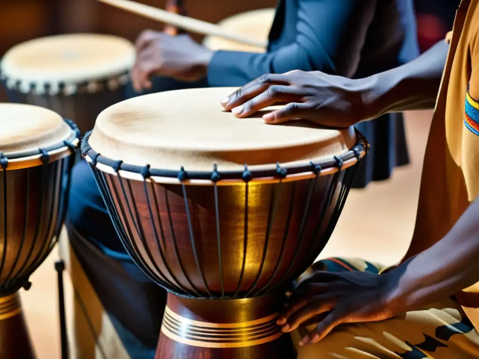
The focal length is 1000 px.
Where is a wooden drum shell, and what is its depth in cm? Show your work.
Position in the image: (240, 231)
Opposite edges: (125, 233), (334, 225)
Span in pixels = √((334 − 125)² + (233 − 225)²) = 209 px
Real span ≈ 26.6 cm
Distance = focal length × real span ÷ span in pixels = 1000 × 26.6 ÷ 209 = 127.3 cm
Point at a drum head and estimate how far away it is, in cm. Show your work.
Position in the image: (207, 133)
Opposite edges: (94, 127), (355, 143)
Span in pixels = √((355 − 94)² + (143 − 127)²) = 261 px
Real span ≈ 32.6 cm
Distance = focal length × real span ÷ span in pixels = 1000 × 32.6 ÷ 261 = 124.9 cm
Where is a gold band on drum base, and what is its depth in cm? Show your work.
Position in the image: (220, 331)
Opposite edges: (161, 329), (282, 334)
Span in pixels = √((282 − 161)² + (334 − 329)²) = 121 px
Real span ≈ 16.3 cm
Distance = focal length × real span ÷ span in pixels = 1000 × 16.3 ÷ 121 = 134.7 cm
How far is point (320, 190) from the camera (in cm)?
126.5
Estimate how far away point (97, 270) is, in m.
1.68
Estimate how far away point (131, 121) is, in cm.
130.7
